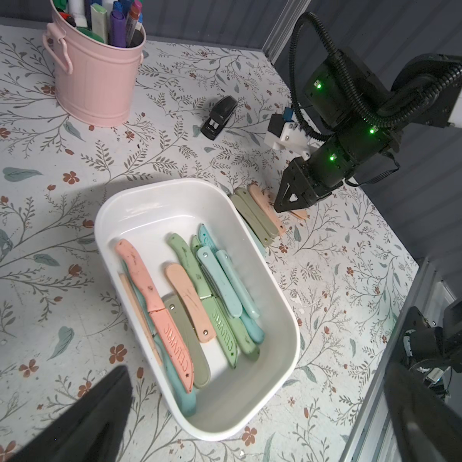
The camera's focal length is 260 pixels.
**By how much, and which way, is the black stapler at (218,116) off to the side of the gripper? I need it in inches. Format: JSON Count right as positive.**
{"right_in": -2.6}

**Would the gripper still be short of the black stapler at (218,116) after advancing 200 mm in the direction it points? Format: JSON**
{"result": true}

